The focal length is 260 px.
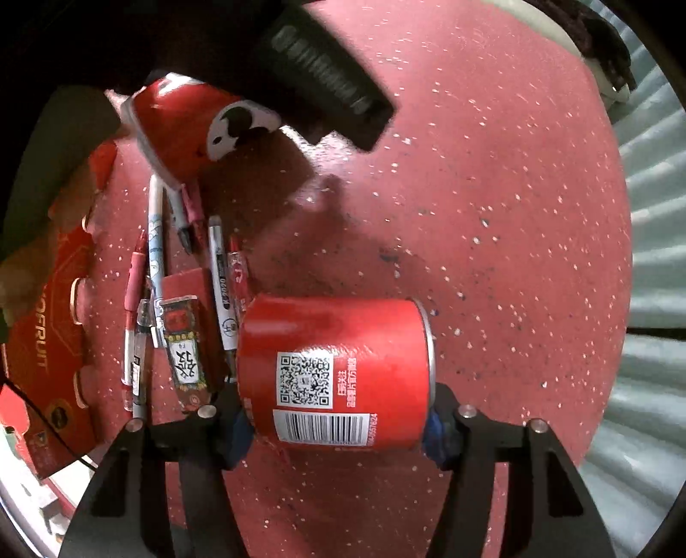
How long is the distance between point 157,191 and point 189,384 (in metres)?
0.123

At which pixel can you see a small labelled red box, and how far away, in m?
(185,351), 0.119 m

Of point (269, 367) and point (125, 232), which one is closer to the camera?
point (269, 367)

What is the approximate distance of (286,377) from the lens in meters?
0.082

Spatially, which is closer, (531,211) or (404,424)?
(404,424)

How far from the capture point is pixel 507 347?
13.6 centimetres

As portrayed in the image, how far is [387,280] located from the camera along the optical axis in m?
0.139

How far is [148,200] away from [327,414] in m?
0.168

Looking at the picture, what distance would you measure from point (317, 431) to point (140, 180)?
0.651 ft

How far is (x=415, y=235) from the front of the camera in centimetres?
13.8

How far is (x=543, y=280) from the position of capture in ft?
0.441

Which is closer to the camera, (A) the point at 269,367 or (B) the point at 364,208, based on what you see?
(A) the point at 269,367

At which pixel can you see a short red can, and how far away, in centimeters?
[335,368], 8.3 centimeters

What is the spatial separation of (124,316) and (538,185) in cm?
29.8

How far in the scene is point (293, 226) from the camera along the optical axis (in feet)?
0.459

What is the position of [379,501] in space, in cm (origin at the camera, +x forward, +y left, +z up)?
(13.3, -2.5, -13.9)

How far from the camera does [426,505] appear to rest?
13.3cm

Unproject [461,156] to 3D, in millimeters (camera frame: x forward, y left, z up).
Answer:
(133, -73, 82)

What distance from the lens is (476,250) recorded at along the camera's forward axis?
0.449 feet
